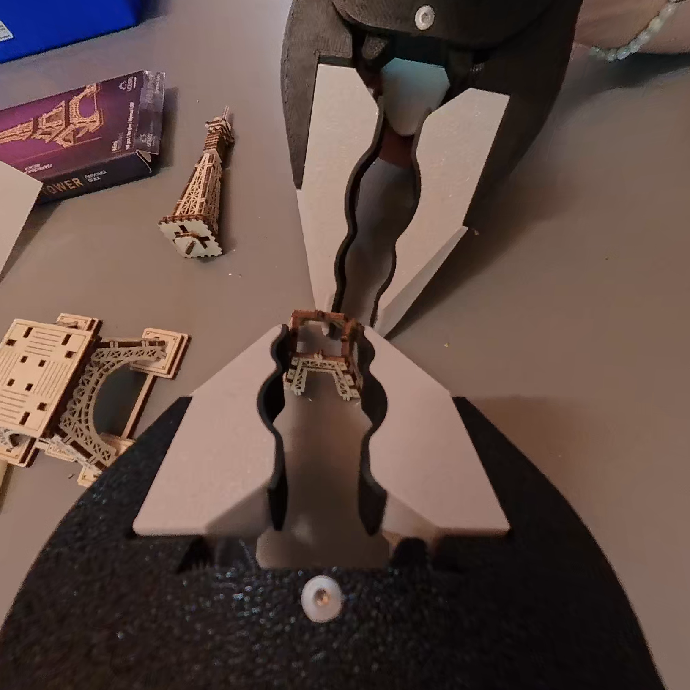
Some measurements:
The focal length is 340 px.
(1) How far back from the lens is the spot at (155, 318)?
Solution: 19 cm.
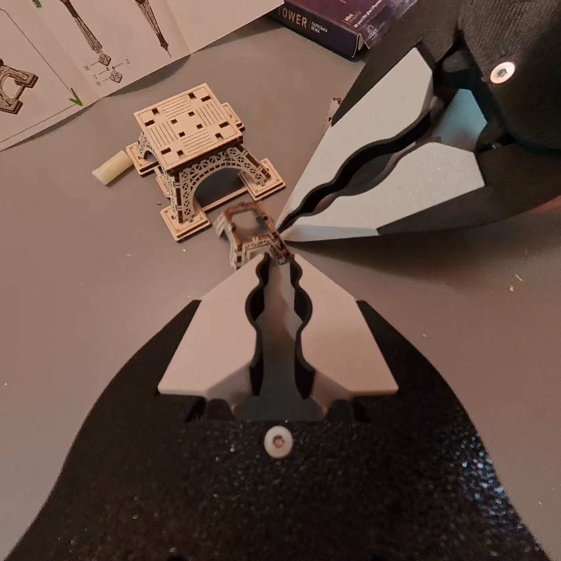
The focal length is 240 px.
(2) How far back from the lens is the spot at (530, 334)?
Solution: 14 cm.
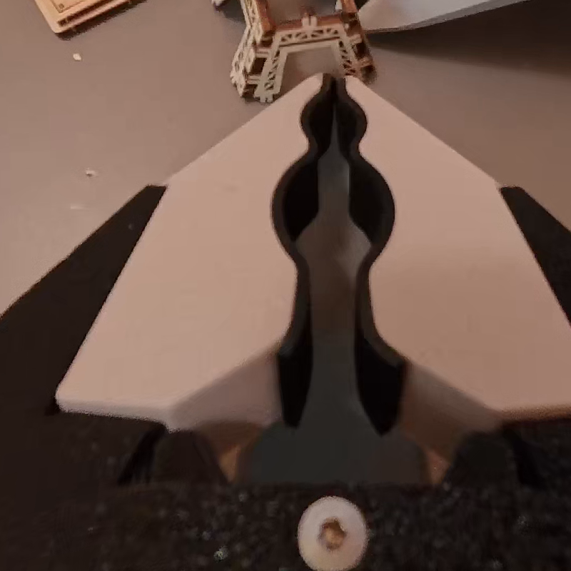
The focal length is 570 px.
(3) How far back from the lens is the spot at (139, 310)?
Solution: 8 cm.
